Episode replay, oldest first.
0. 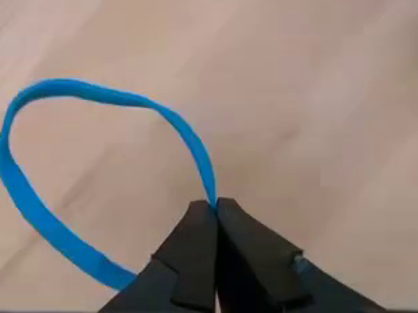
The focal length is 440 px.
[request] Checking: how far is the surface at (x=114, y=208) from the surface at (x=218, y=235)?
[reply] 11.0 cm
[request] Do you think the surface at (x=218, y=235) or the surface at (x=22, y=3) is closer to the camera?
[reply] The surface at (x=218, y=235)
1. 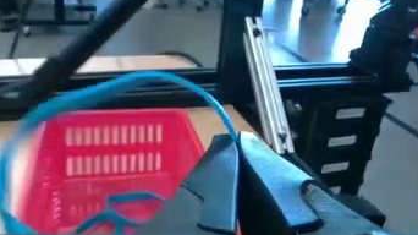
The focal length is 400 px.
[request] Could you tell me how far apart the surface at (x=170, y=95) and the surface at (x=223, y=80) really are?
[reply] 6.5 cm
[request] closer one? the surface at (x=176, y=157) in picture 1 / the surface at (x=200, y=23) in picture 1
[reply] The surface at (x=176, y=157) in picture 1
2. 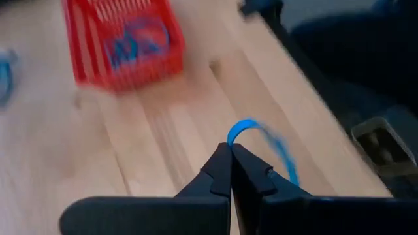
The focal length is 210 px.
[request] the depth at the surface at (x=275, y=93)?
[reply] 23.8 cm
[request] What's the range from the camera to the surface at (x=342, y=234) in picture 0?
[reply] 19.0 cm
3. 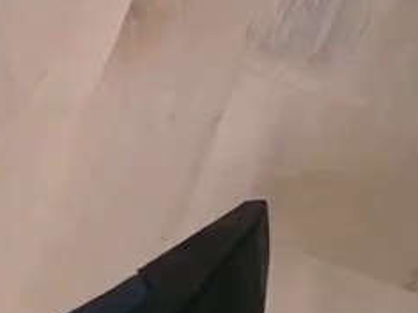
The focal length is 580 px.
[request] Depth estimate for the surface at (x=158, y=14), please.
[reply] 21.9 cm
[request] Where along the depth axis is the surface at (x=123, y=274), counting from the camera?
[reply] 22.4 cm
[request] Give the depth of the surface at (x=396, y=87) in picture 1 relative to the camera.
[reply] 55.4 cm
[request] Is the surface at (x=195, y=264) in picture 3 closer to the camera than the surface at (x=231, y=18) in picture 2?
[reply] Yep
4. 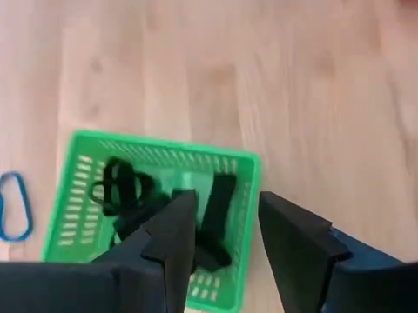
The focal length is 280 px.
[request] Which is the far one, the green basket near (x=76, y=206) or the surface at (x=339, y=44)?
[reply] The surface at (x=339, y=44)
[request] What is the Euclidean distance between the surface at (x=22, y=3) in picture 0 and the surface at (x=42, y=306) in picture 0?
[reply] 13.5 cm
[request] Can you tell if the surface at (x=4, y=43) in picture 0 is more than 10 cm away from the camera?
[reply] Yep
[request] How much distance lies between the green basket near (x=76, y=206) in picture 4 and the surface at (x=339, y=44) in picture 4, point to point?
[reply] 27.8 cm
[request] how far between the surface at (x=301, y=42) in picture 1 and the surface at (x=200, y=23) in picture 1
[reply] 93.2 cm
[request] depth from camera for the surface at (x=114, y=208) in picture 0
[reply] 18.8 cm
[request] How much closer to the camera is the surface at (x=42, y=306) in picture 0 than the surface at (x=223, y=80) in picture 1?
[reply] 27.5 cm
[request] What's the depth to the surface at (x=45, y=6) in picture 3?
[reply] 22.7 cm
